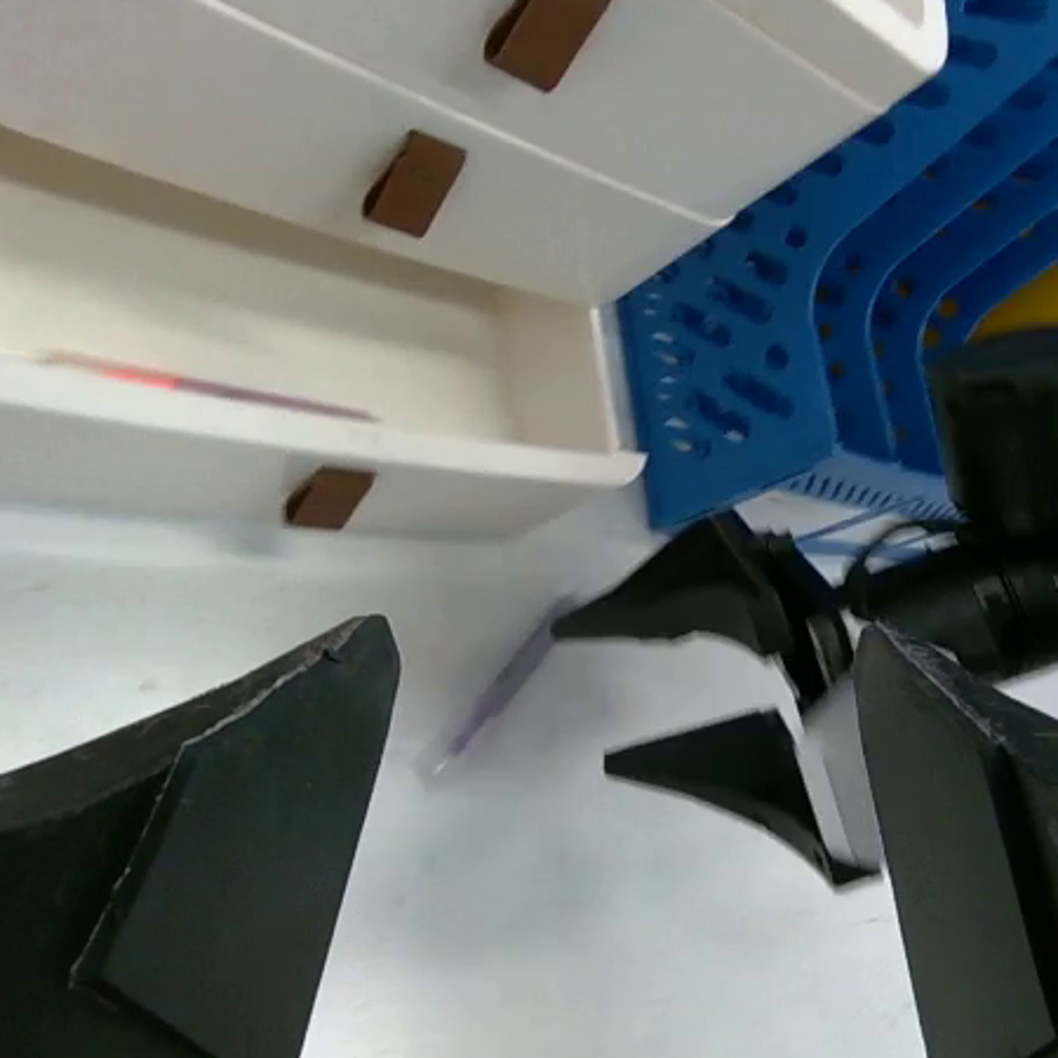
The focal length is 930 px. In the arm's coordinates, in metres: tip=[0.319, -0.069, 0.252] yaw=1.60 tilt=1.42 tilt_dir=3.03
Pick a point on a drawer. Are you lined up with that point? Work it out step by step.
Drawer: pixel (99, 59)
Where the gripper would land if lowered vertically: (159, 831)
Error right in the image ~ -0.095 m
Error up in the image ~ 0.169 m
Image right, in the arm's axes = (cos(yaw), sin(yaw)) = (cos(1.60), sin(1.60)) = (-0.029, 1.000)
Image up, in the arm's axes = (-sin(yaw), cos(yaw)) = (-1.000, -0.029)
Move = error right * image right + error up * image up = -0.095 * (-0.029, 1.000) + 0.169 * (-1.000, -0.029) = (-0.166, -0.100) m
Target = tip + move = (0.319, -0.069) + (-0.166, -0.100) = (0.153, -0.169) m
Length of the move = sqrt((-0.166)**2 + (-0.100)**2) = 0.194 m
Lined up (within 0.02 m)? 0.194 >= 0.02, so no
